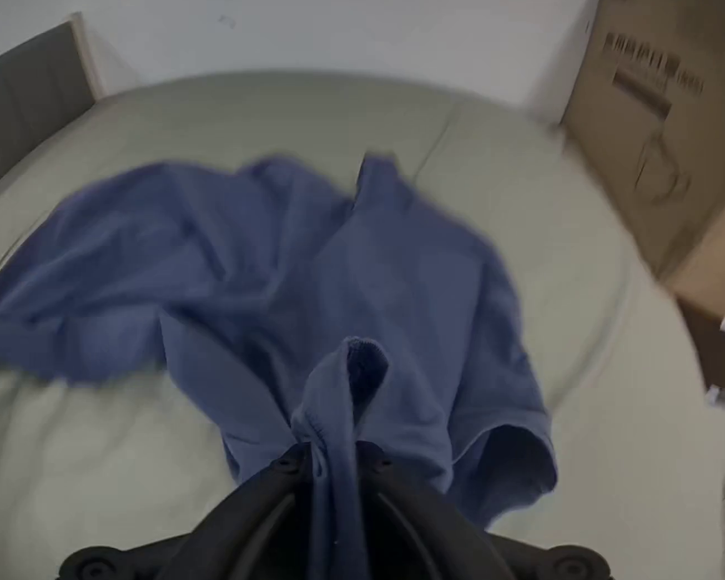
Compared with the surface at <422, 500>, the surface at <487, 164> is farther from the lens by 30.2 centimetres.
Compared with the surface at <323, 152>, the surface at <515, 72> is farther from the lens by 29.3 centimetres.
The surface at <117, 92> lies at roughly 62.0 centimetres from the camera.
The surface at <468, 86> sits 60.1 centimetres from the camera.
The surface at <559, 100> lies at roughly 66.0 centimetres from the camera.
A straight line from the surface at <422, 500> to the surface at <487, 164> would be 39.9 centimetres long.
